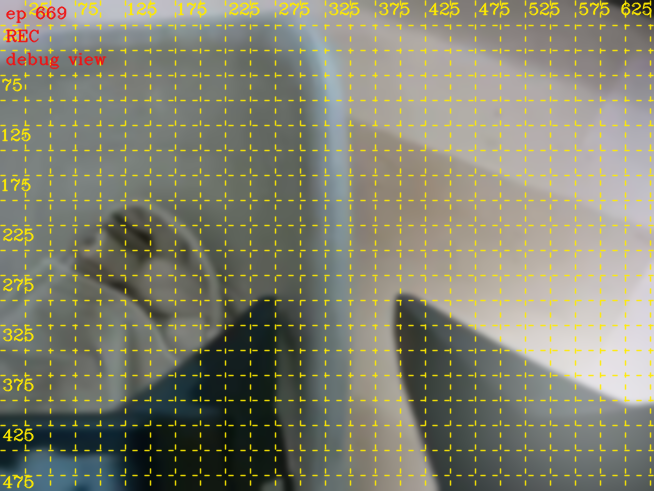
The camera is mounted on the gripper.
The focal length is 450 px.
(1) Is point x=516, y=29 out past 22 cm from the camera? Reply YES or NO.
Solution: NO
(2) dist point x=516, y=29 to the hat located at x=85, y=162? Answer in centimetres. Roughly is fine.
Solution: ~15 cm
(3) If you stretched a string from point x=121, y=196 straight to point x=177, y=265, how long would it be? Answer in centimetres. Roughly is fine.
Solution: ~3 cm
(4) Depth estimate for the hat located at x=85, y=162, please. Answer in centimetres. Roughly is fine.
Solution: ~16 cm
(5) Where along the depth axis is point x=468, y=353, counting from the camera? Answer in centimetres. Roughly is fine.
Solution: ~8 cm
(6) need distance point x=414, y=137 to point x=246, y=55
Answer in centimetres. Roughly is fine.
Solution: ~6 cm
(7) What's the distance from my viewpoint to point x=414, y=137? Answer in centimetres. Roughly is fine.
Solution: ~14 cm
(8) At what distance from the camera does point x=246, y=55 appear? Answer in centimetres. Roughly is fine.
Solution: ~14 cm
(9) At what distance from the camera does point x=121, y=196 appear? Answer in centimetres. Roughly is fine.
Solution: ~15 cm
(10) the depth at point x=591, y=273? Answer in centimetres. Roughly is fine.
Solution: ~14 cm
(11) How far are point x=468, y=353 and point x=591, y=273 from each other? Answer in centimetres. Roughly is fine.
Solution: ~9 cm
